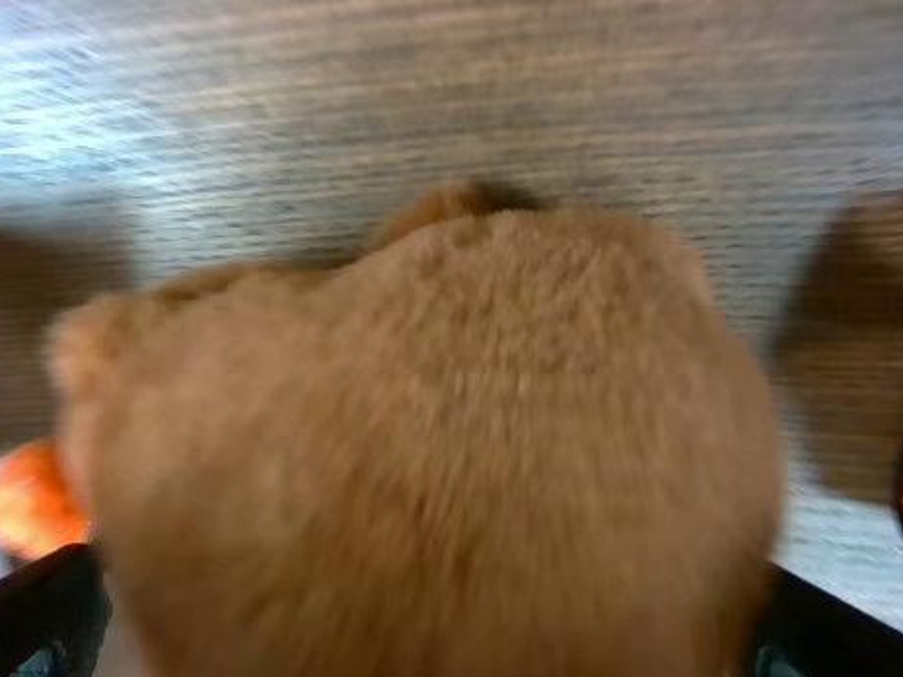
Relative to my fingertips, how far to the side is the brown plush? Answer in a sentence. It comes to 0.2cm to the right.
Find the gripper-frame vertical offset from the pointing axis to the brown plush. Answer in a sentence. Shift 2.5cm up to line up.
